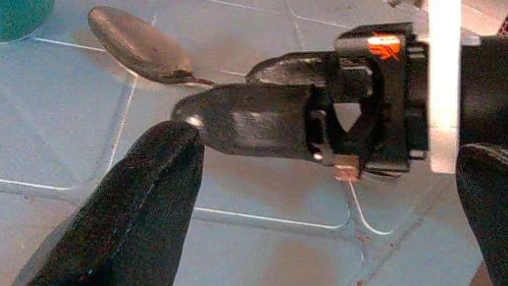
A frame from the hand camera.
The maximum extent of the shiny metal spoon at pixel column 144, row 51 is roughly 6.9 centimeters.
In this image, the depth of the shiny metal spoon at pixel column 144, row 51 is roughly 21.6 centimeters.
